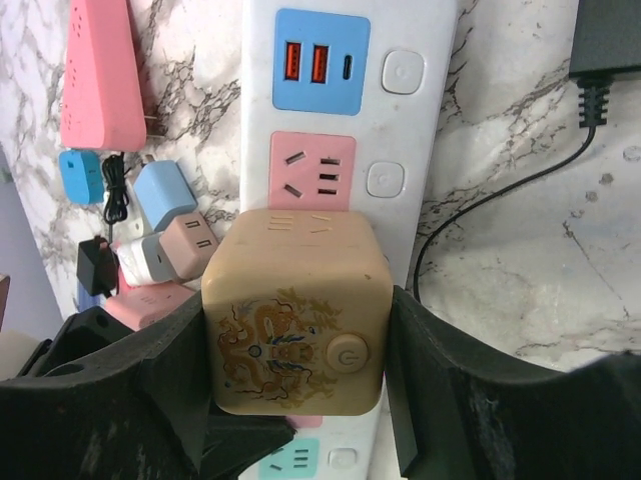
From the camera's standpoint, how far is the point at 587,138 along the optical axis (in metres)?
0.14

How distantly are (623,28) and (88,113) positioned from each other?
1.082ft

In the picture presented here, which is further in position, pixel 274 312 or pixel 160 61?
pixel 160 61

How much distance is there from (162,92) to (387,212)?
23.8 centimetres

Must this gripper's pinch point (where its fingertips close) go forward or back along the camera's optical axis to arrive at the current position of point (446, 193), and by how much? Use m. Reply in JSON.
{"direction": "forward", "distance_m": 0.038}

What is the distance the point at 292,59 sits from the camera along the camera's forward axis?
0.14m

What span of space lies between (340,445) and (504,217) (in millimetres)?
149

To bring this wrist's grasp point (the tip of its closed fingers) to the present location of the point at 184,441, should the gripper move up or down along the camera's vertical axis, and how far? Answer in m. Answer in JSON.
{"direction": "down", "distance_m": 0.033}

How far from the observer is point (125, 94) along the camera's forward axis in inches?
11.36

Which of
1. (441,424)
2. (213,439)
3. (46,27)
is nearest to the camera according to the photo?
(441,424)

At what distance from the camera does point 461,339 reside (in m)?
0.09

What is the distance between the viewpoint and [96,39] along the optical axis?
0.925 ft

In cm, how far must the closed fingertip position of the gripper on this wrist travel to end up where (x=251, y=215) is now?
3.7

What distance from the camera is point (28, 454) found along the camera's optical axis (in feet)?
0.18

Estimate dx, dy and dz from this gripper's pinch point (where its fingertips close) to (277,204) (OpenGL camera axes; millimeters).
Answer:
(-12, 35, -8)

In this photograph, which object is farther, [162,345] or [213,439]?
[213,439]

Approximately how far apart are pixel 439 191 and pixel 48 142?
0.50 meters

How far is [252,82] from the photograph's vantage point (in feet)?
0.46

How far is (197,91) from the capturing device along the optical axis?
0.28m

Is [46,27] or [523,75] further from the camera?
[46,27]

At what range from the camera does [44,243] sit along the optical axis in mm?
586

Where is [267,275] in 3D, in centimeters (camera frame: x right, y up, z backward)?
(-1.6, -0.9, -11.0)

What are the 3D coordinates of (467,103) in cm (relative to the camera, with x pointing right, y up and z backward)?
(6.3, 6.1, -17.1)

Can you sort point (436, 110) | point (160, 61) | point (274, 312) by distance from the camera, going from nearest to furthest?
point (274, 312)
point (436, 110)
point (160, 61)

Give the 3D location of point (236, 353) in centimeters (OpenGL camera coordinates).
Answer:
(-2.6, -3.3, -11.7)

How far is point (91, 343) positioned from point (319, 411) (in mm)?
148
